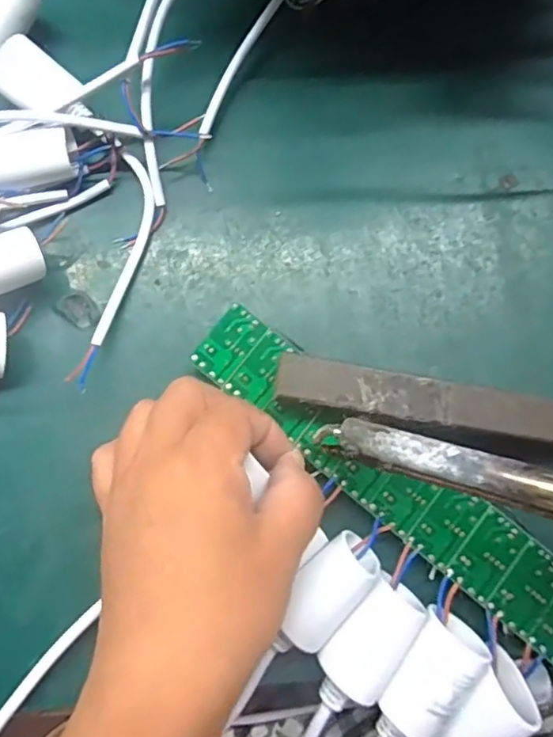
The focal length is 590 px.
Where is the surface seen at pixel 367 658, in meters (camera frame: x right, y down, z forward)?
(0.035, 0.112, 0.246)

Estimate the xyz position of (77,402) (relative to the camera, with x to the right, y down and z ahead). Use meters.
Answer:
(-0.094, 0.015, 0.276)

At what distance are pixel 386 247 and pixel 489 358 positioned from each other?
7.4cm

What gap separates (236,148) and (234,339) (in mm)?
109

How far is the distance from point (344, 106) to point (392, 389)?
0.545 feet

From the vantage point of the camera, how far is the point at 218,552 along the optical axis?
201mm

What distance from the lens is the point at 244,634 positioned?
0.201 meters

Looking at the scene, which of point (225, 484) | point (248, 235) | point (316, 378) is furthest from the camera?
point (248, 235)

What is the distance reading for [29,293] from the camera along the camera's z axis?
28.0 cm

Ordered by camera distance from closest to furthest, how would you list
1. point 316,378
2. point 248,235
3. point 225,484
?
1. point 225,484
2. point 316,378
3. point 248,235

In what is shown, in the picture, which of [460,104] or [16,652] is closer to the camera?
[16,652]

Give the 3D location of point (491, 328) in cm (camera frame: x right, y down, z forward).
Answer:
(10.7, -2.1, 29.8)

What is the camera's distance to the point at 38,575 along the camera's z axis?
0.265 metres

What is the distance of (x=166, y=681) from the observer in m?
0.192

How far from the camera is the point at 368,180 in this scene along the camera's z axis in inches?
12.27

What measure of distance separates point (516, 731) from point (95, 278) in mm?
259

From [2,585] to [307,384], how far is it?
0.527 feet

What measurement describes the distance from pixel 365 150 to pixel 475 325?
0.367 feet

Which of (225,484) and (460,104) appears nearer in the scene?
(225,484)

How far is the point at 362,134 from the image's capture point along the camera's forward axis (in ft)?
1.036

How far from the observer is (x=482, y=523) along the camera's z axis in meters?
0.268

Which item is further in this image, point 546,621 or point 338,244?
point 338,244

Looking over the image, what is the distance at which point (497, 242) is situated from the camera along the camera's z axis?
304 mm
